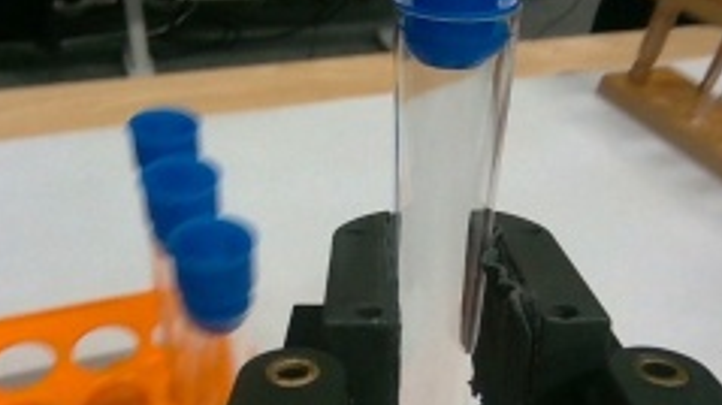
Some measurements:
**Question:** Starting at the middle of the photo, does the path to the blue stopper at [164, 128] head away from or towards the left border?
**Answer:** towards

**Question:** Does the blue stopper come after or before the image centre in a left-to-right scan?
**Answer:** before

